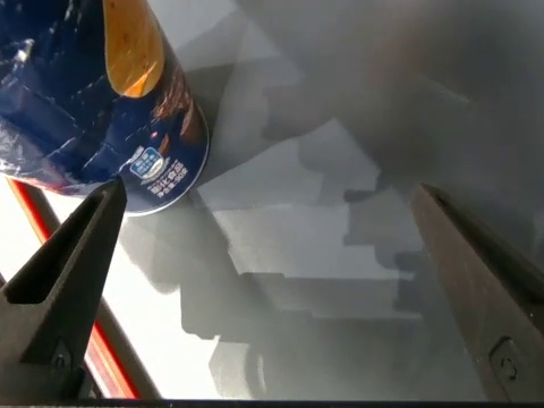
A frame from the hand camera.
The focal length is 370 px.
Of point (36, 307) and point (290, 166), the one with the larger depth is point (290, 166).
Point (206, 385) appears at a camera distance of 16 centimetres.
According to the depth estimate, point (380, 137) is 18 centimetres from the camera.
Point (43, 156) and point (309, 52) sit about 14 centimetres from each other.
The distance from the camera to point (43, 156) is 9 centimetres.
